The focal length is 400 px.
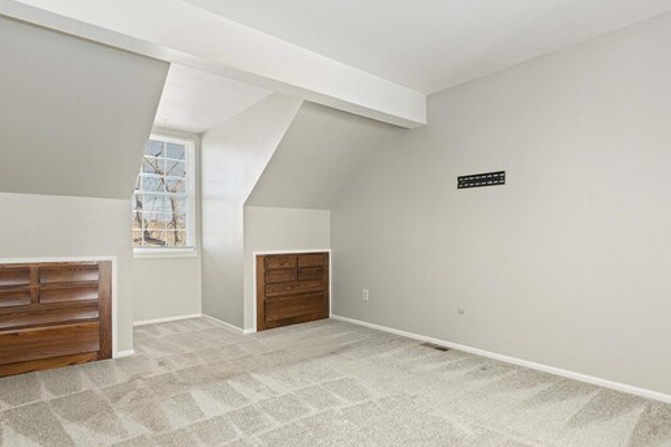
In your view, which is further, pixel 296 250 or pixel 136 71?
pixel 296 250

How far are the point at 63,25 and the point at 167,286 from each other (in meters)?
3.40

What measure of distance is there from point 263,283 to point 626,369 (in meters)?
3.32

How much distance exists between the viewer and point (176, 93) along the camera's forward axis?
3770mm

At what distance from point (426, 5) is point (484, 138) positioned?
1.42 m

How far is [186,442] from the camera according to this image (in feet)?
6.56

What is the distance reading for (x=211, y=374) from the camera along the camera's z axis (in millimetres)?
3005

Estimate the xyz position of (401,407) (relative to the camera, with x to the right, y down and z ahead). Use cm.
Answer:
(42, 116, 246)

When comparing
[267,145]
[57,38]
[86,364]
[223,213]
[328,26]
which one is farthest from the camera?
[223,213]

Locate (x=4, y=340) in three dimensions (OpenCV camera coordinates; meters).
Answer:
(-2.53, 0.90, 2.94)

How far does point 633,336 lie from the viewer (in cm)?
267

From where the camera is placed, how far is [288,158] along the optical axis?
4.09 meters

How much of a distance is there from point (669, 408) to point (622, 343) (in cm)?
43

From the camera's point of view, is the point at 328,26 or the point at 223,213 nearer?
the point at 328,26

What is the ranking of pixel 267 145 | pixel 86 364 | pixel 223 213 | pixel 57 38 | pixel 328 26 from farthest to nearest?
pixel 223 213 → pixel 267 145 → pixel 86 364 → pixel 328 26 → pixel 57 38

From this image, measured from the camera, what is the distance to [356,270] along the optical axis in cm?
480

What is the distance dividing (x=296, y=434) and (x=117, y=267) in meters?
2.36

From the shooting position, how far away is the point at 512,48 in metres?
3.05

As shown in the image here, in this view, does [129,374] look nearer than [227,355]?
Yes

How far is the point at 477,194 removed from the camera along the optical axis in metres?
3.57

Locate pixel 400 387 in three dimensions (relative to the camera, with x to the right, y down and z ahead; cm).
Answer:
(46, 117, 278)

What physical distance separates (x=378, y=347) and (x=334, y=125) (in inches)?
86.8

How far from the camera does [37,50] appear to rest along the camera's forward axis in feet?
7.49
